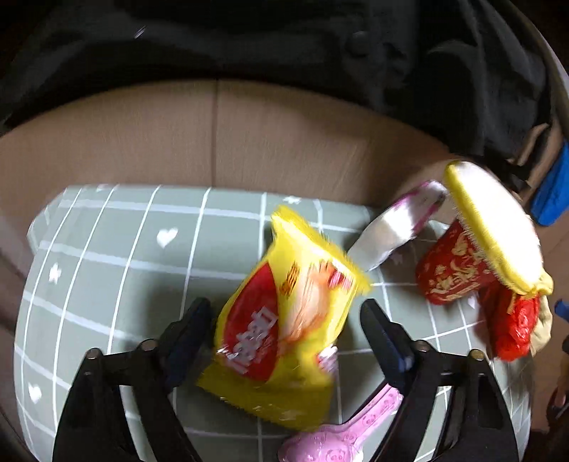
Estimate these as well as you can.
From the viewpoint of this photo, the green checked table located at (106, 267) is 0.114 meters away.
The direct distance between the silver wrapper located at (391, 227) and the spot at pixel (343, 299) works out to 0.052 meters.
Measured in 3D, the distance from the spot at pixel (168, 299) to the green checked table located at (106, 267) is 0.057 meters.
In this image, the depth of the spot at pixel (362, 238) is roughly 0.142 meters.
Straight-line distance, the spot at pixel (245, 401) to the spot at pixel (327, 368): 0.044 meters.
